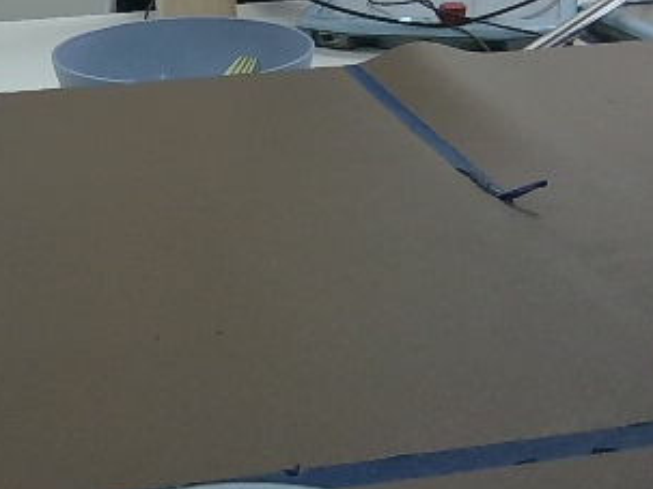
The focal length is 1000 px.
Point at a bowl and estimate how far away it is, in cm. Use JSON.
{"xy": [190, 46], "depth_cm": 83.3}
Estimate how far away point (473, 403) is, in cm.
30.8
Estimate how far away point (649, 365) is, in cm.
32.4
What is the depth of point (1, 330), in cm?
36.1
